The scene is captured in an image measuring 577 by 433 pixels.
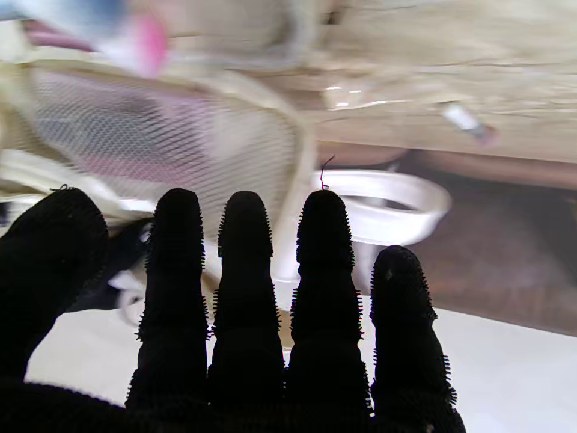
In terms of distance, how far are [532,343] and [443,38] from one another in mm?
452

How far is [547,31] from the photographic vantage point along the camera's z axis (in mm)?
144

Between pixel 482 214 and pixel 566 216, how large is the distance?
3.73 inches

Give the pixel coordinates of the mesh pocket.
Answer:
[148, 133]

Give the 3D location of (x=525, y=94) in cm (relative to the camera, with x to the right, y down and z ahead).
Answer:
(14.7, -7.6, 22.3)

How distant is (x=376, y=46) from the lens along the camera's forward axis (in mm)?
170

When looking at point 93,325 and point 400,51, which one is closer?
point 400,51

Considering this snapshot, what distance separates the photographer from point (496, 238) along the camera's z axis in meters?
0.472

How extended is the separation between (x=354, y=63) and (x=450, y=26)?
5.8 centimetres

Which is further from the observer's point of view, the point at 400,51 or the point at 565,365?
the point at 565,365

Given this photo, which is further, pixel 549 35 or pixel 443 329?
pixel 443 329

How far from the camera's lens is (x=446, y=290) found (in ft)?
1.560

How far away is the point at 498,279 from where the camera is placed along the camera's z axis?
465 mm

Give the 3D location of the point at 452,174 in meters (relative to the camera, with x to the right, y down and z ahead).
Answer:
(0.229, -0.058, 0.492)

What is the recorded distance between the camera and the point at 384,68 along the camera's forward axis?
0.647 ft

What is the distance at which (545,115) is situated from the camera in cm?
26.5

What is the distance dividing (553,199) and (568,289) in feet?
0.379

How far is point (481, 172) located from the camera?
19.10 inches
